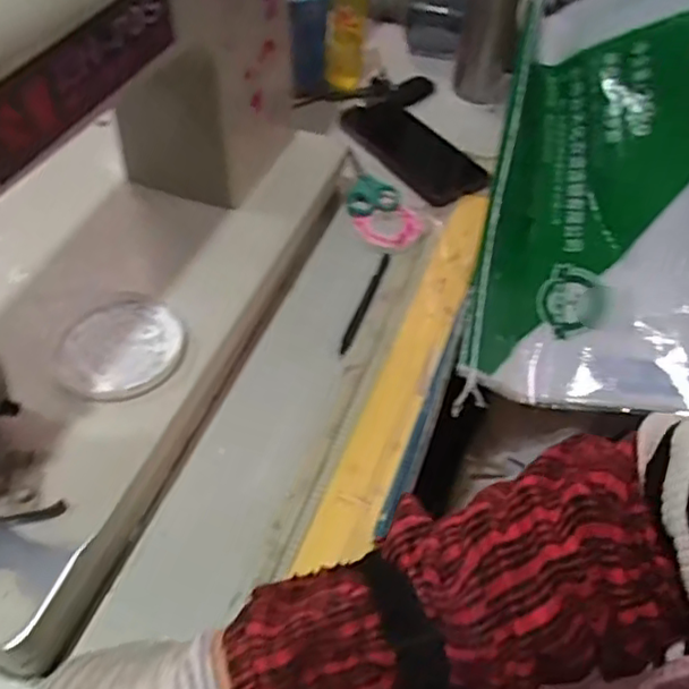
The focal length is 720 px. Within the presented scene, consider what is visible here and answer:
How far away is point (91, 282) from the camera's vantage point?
0.541 metres

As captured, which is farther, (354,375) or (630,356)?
(630,356)

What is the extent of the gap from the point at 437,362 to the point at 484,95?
1.242 ft

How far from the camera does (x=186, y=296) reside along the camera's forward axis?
0.554 metres

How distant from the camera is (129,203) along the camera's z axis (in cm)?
59.8

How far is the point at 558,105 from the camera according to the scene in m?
0.763

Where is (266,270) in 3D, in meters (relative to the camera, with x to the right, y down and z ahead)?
(-0.067, -0.064, 0.624)

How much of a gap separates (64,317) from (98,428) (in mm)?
107

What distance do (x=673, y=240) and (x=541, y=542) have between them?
1.429ft

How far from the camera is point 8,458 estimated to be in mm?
437

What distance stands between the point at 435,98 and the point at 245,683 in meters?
0.685

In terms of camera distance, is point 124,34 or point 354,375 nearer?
point 124,34

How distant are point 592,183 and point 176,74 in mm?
441

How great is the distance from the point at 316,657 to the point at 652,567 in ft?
0.489

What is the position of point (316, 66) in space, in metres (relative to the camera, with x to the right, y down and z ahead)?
(-0.031, -0.306, 0.793)

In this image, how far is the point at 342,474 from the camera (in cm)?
50.1

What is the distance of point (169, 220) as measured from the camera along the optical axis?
58.2cm

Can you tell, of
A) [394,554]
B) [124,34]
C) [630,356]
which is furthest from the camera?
[630,356]

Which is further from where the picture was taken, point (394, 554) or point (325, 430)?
point (325, 430)

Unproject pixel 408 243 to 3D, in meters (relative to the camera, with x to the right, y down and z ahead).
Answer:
(0.059, -0.093, 0.660)

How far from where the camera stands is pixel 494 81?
0.790m

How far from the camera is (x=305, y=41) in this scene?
0.748 meters

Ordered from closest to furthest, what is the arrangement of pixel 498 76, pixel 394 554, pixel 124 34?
1. pixel 394 554
2. pixel 124 34
3. pixel 498 76
